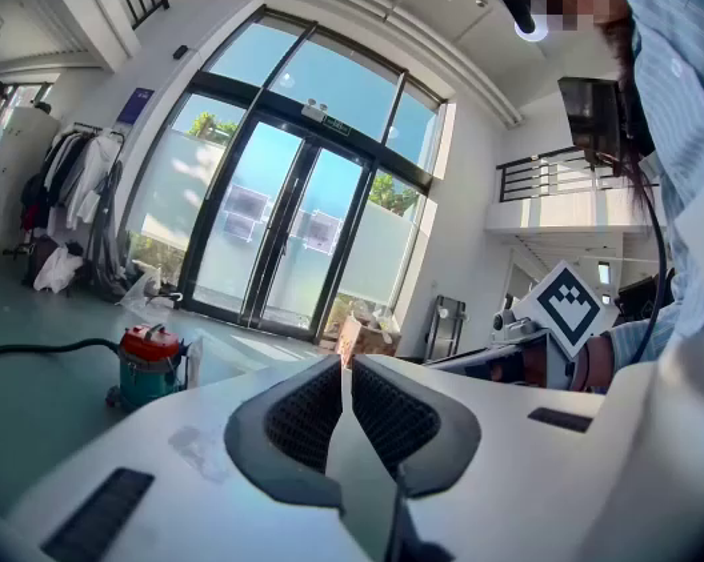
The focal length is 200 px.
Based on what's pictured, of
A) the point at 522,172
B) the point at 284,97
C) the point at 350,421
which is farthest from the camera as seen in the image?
the point at 522,172

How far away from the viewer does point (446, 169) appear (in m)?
2.470

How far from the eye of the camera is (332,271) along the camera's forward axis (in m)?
2.427

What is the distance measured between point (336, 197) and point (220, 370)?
2160mm

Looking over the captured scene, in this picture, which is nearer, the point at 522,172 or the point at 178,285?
the point at 178,285

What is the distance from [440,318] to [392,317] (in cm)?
66.1

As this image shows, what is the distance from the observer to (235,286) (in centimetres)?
207.0

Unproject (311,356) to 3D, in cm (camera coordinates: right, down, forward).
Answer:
(-43.5, 82.9, 212.5)

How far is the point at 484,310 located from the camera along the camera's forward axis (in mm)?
3141

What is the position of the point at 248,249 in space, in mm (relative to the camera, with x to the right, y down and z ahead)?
(-1153, -334, 2054)

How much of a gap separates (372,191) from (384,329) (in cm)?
176.7

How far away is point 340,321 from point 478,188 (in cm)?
294.8

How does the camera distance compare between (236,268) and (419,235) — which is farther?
(419,235)

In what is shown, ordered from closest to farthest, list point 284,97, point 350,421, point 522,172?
point 350,421
point 284,97
point 522,172

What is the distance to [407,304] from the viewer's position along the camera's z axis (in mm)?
2555

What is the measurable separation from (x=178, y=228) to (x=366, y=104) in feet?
9.555

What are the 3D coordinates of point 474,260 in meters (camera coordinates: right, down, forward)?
(1.894, -0.285, 2.859)

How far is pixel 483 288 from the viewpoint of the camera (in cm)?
304.2

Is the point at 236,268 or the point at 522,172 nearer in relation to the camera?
the point at 236,268

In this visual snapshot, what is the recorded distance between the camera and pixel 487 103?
8.246 feet

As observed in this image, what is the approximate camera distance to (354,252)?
8.251 feet

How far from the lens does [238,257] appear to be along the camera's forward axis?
2028 mm

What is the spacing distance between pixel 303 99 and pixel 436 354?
3.830 metres
